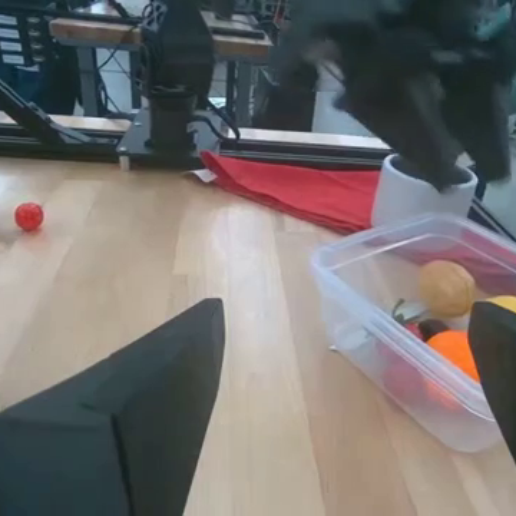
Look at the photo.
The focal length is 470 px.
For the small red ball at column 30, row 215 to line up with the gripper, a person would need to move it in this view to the right.
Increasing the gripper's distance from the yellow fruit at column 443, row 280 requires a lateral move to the left.
